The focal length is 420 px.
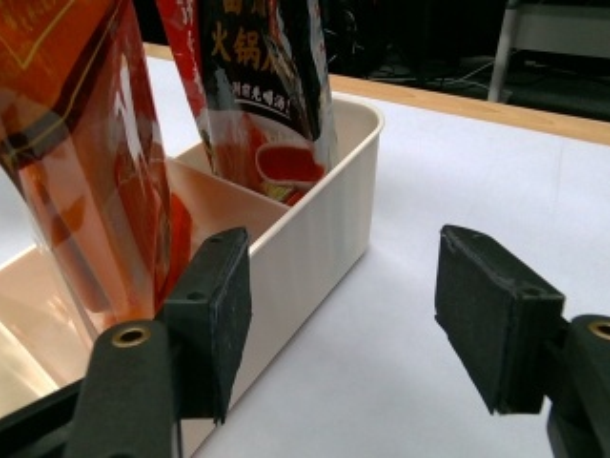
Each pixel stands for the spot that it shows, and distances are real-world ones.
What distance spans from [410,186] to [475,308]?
0.249m

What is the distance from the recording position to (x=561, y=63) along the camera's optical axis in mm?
1797

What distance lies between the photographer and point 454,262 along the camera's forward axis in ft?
0.298

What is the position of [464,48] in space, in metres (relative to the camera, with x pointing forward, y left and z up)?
(1.936, -0.752, 0.850)

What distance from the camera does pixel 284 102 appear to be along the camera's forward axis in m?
0.191

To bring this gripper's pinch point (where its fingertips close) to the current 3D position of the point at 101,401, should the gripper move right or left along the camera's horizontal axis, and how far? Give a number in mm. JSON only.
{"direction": "left", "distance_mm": 36}

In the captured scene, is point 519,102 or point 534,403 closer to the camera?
point 534,403

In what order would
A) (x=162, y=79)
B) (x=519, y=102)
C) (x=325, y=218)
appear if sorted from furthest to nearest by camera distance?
1. (x=519, y=102)
2. (x=162, y=79)
3. (x=325, y=218)

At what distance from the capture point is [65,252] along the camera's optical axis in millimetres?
107

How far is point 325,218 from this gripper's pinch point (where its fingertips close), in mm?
84

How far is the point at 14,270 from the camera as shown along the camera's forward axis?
0.733 feet

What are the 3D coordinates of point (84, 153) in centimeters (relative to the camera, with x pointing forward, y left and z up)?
(10.5, 5.6, 1.9)

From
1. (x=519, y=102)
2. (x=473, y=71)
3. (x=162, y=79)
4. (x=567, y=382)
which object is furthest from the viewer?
(x=473, y=71)

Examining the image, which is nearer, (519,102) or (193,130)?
(193,130)

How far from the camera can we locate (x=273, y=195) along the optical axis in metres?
0.224

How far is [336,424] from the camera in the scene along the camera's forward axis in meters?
0.197

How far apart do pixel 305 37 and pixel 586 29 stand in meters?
1.630

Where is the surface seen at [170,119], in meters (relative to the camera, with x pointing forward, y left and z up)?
(0.446, 0.144, 0.118)

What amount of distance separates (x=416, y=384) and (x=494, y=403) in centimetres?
14.1

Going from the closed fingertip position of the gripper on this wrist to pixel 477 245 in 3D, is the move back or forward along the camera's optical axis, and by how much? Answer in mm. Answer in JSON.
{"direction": "back", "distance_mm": 24}

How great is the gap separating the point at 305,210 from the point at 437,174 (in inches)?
7.44

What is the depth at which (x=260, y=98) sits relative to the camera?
201mm

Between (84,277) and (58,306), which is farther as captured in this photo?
(58,306)

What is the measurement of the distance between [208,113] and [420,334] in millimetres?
176

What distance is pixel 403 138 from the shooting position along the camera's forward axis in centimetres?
37.1

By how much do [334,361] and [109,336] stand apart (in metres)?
0.171

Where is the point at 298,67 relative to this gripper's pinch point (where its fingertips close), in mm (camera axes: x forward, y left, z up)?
(48, 13, 69)
